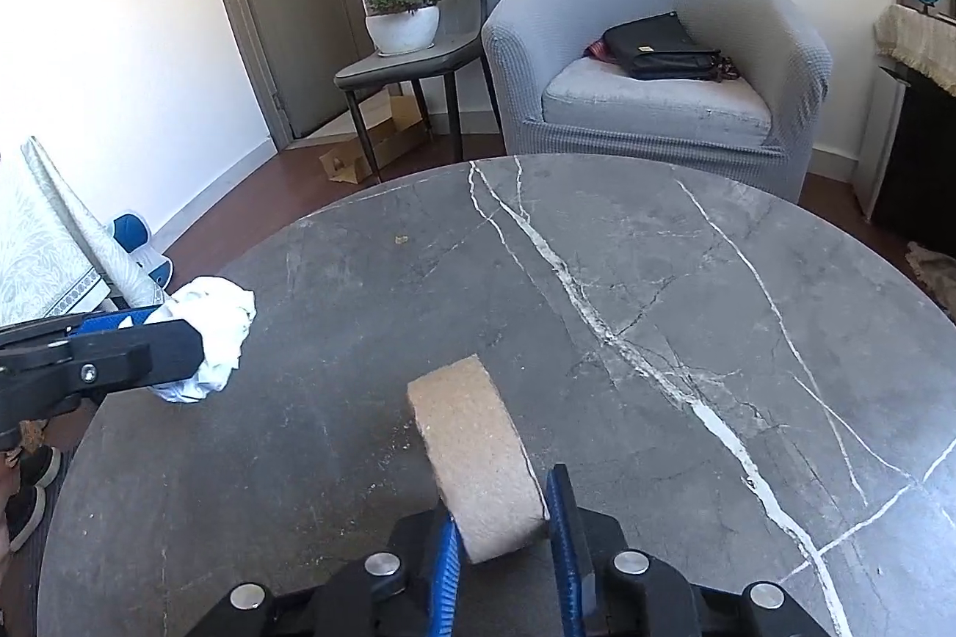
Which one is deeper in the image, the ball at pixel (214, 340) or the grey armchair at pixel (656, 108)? The grey armchair, I'd say.
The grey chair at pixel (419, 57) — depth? Estimated at 99.8 cm.
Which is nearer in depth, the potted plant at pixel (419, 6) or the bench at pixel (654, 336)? The bench, by the look of it.
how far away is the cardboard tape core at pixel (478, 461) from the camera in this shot 9.8 cm.
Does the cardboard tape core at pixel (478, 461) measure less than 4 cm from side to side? yep
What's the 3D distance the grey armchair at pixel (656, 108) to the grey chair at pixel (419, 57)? 66.5 cm
